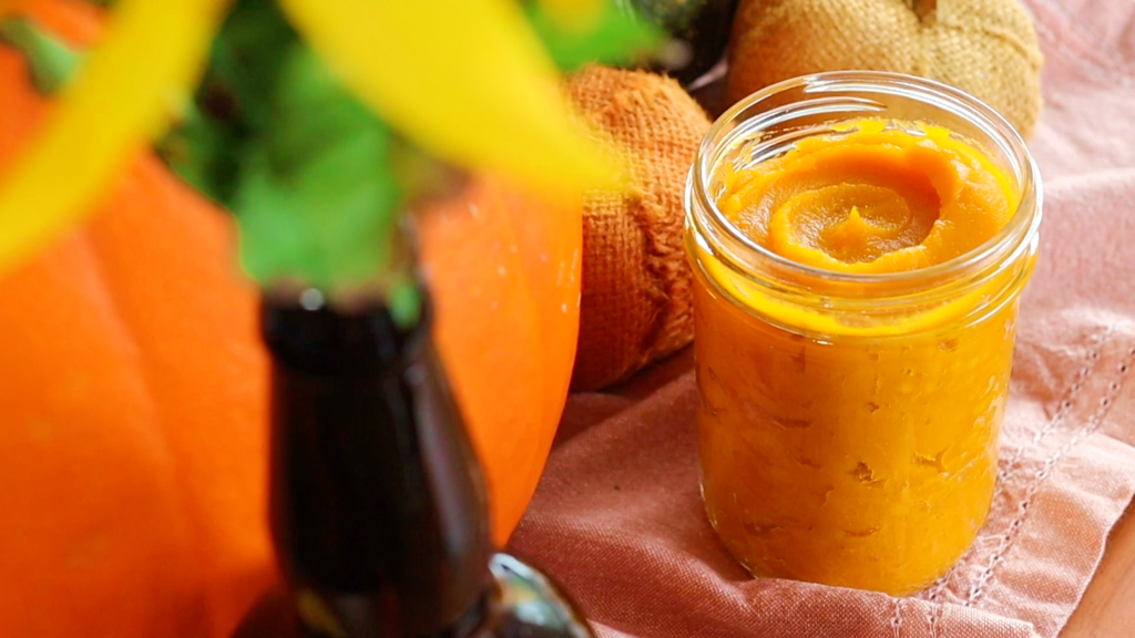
Give me the depth of the blurred foreground pumpkin at <507, 326>.
(A) 27 cm (B) 19 cm (C) 39 cm (D) 13 cm
C
Say whether the spot at pixel <406, 312> sits closer to the lens than the spot at pixel <845, 204> does.
(A) Yes (B) No
A
Please report the distance between the lens and the jar filled with orange puree.
(A) 172 cm (B) 22 cm (C) 44 cm (D) 87 cm
C
please estimate depth for the spot at pixel <704, 545>
(A) 27 cm (B) 90 cm (C) 164 cm (D) 50 cm
D
